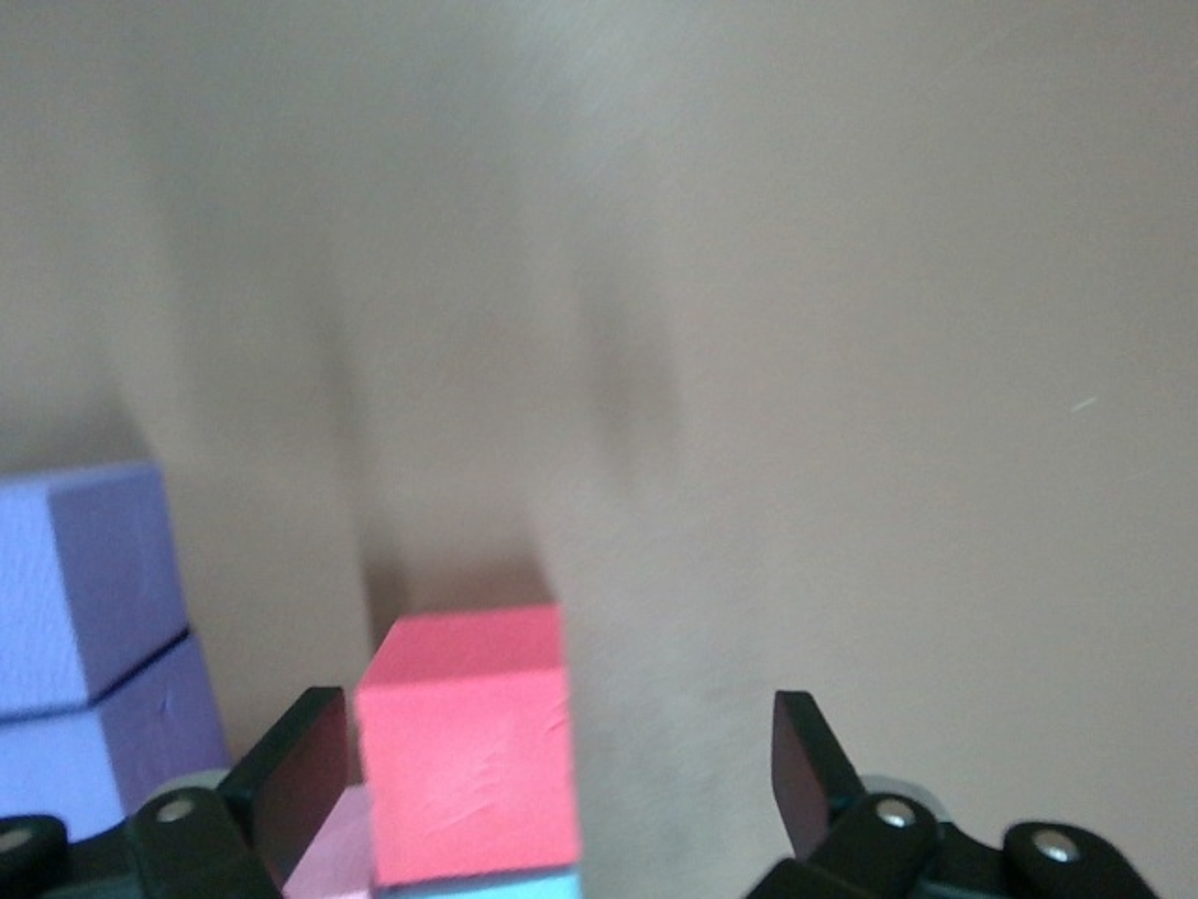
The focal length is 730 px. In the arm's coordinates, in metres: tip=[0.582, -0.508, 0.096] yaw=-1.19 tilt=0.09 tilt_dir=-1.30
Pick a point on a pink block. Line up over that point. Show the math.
Pink block: at (463, 693)
Spot straight below the gripper: (555, 672)
Error right in the image ≈ -0.025 m
Error up in the image ≈ -0.003 m
Image right, in the arm's axes = (cos(yaw), sin(yaw)) = (cos(-1.19), sin(-1.19)) = (0.372, -0.928)
Image up, in the arm's axes = (-sin(yaw), cos(yaw)) = (0.928, 0.372)
Move = error right * image right + error up * image up = -0.025 * (0.372, -0.928) + (-0.003) * (0.928, 0.372) = (-0.012, 0.022) m
New position = tip + move = (0.582, -0.508) + (-0.012, 0.022) = (0.570, -0.486) m
Distance to move = sqrt((-0.012)^2 + 0.022^2) = 0.025 m
Lined up before the move (within 0.02 m)? 0.025 >= 0.02, so no
